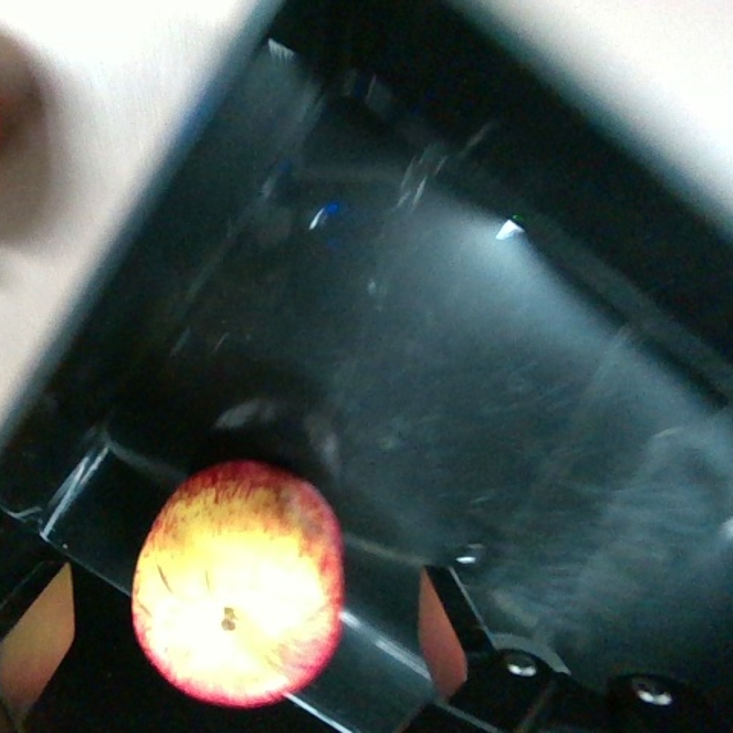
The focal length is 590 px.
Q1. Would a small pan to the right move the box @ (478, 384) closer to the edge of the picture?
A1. no

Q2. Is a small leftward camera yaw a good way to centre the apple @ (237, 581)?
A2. yes

